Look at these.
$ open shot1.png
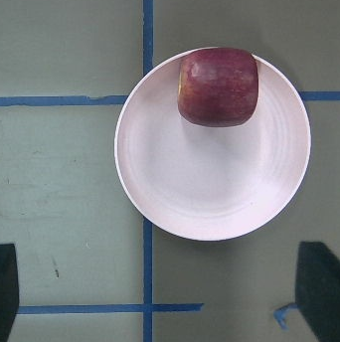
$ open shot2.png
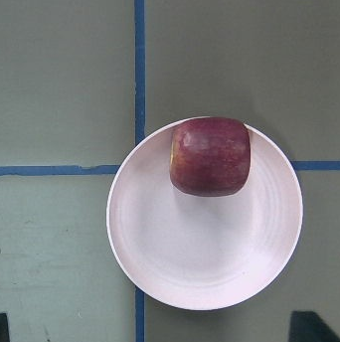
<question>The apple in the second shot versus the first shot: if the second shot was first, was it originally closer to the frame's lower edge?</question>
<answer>yes</answer>
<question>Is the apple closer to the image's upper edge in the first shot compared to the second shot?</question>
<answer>yes</answer>
